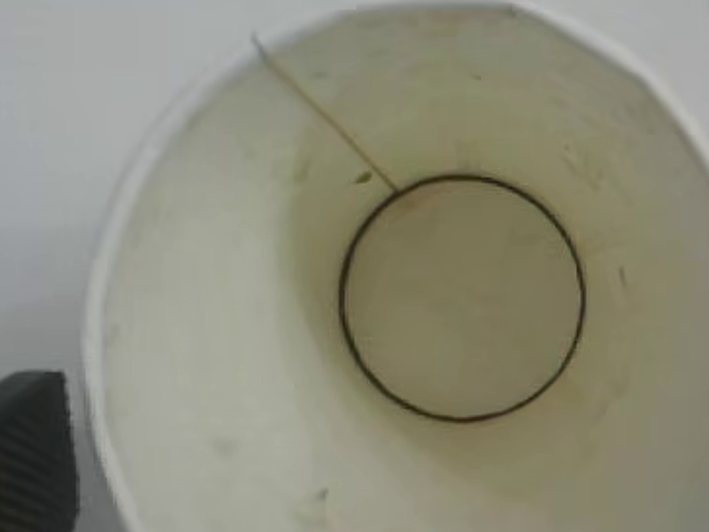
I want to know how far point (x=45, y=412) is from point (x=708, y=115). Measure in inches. 6.4 inches
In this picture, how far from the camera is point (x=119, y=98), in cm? 25.5 centimetres
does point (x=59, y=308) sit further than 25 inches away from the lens Nope
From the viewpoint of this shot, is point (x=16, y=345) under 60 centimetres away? Yep
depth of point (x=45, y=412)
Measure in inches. 4.7 inches
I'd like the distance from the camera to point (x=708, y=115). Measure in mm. 222 millimetres
